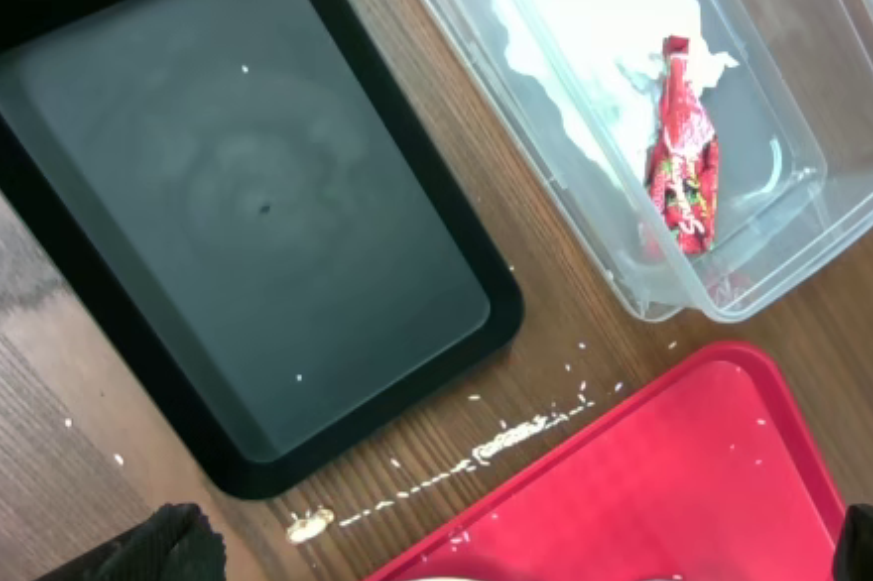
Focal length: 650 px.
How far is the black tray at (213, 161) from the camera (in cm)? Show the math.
Real span ≈ 20.3 cm
Edge pixels: (65, 276), (385, 65)
Span in the image = √((385 − 65)² + (276 − 65)²) = 383 px
Depth = focal length × real span / span in the image = 650 × 20.3 / 383 = 34.5 cm
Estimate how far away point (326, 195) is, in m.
0.367
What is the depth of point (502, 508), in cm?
40.0
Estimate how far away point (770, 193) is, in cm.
45.2
